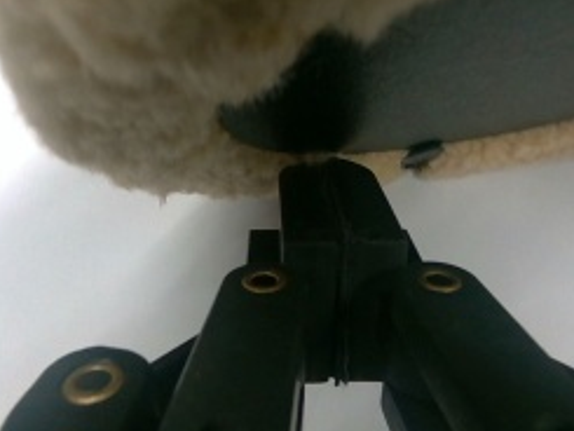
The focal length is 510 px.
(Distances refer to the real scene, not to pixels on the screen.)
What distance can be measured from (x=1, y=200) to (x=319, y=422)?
0.307 ft

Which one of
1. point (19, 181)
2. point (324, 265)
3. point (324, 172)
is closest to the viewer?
point (324, 265)

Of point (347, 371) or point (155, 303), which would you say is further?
point (155, 303)

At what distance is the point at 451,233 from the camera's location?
0.419 ft

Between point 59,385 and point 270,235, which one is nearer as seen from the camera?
point 59,385

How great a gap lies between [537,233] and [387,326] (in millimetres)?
65

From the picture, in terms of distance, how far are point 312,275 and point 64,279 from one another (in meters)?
0.07

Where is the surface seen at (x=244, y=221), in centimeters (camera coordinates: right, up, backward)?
(-0.9, -0.1, -11.4)

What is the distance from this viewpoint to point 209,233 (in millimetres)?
122

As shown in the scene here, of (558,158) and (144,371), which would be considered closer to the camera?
(144,371)

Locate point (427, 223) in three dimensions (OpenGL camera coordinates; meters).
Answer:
(0.034, -0.002, -0.123)

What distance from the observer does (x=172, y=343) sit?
0.375ft

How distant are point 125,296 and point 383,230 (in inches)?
2.57

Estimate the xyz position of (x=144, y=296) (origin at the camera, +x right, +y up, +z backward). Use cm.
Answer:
(-3.3, -1.9, -11.8)

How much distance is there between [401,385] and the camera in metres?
0.08

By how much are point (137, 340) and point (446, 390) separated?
0.250 feet

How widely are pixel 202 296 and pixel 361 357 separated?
4.5 centimetres

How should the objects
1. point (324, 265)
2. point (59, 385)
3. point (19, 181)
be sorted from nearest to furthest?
point (59, 385)
point (324, 265)
point (19, 181)

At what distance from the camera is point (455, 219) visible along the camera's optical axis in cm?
12.9

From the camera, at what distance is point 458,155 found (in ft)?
0.40

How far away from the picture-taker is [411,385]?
0.254ft

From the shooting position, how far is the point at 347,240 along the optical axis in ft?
0.27

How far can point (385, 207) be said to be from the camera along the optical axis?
0.09 metres
